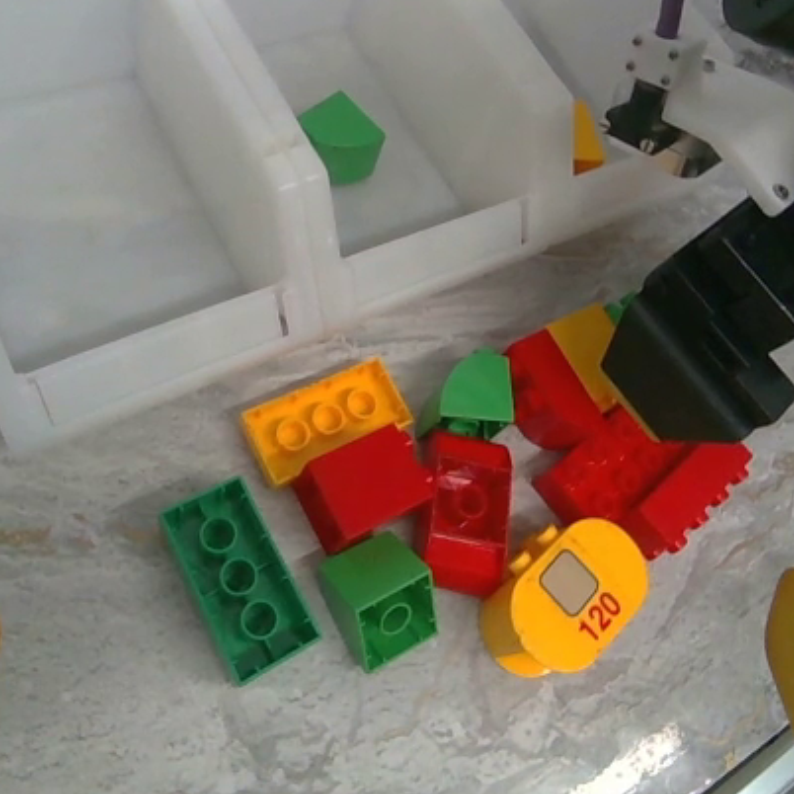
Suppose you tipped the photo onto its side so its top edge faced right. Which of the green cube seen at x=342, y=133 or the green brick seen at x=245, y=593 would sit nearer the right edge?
The green cube.

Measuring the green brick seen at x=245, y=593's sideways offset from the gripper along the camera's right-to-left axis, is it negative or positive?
Positive.

